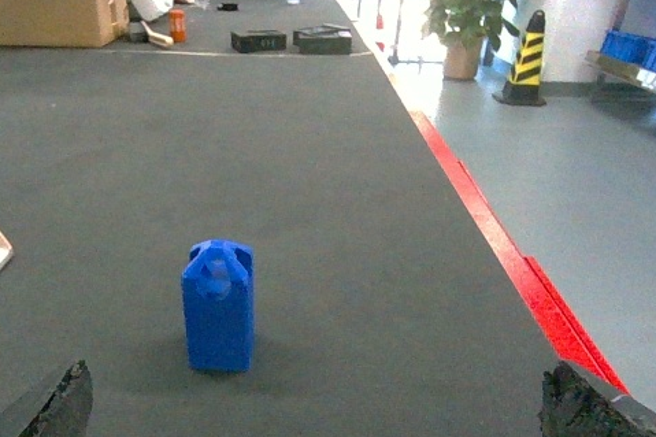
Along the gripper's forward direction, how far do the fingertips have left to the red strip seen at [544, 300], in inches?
The red strip seen at [544, 300] is 12.6 in ahead.
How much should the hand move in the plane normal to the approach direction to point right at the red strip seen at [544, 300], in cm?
The sideways and vertical offset from the gripper's axis to the red strip seen at [544, 300] is 23.9 cm to the right and 20.6 cm down.
